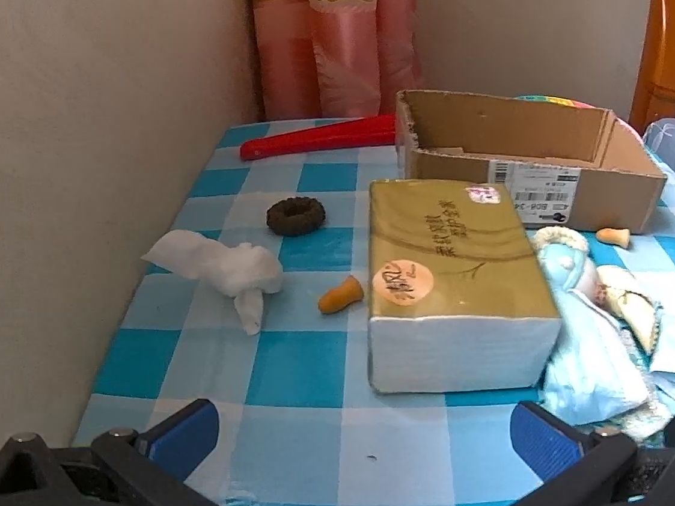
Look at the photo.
Before I do anything, I need to know how wide the brown scrunchie is.
[A] 1.9 inches
[B] 3.7 inches
A
How far is the white tissue @ column 244, row 272 from where the picture was taken?
[A] 5.8 inches
[B] 10.7 inches
[C] 3.2 inches
B
I'd like the distance from the camera to the brown scrunchie.
[A] 8.7 inches
[B] 3.1 inches
[C] 14.4 inches
[D] 5.2 inches
C
Estimate the distance from the camera to the cardboard box @ column 461, row 307.
[A] 4.1 inches
[B] 8.2 inches
B
